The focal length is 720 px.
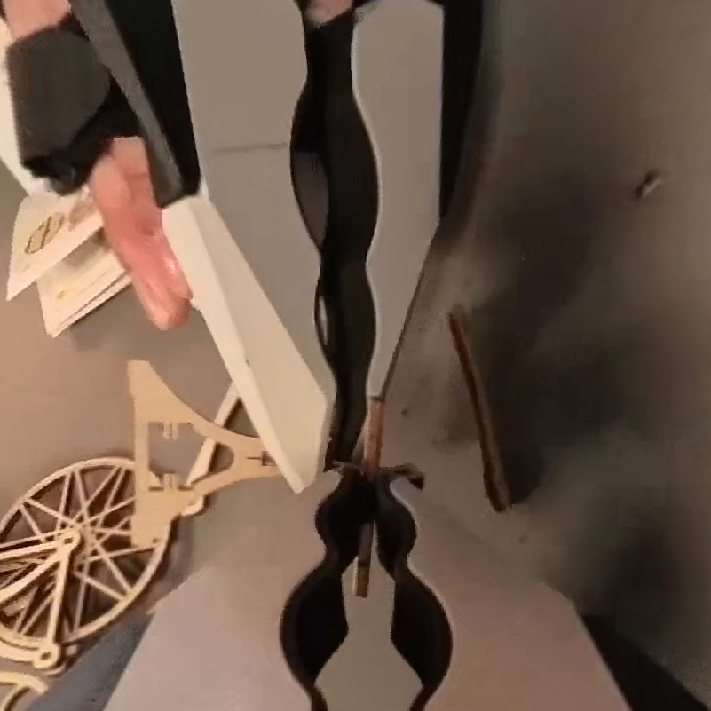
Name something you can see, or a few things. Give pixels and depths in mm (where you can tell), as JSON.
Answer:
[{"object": "partly built wooden bicycle model", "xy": [53, 561], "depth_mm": 207}, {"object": "small brown wooden strip", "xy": [364, 561]}]

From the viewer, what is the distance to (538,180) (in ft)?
0.703

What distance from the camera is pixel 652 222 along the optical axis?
190 mm

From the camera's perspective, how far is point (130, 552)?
20.6cm

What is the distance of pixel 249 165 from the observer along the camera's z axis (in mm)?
141

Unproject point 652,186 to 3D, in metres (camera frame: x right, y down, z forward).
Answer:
(0.074, -0.038, 0.195)

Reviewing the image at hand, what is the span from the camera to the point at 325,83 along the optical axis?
16.4 centimetres

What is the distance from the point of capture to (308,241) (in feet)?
0.482

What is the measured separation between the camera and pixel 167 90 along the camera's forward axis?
0.133m

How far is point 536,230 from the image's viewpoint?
20.6 centimetres

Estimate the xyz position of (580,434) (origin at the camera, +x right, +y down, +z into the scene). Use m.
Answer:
(0.053, 0.020, 0.169)
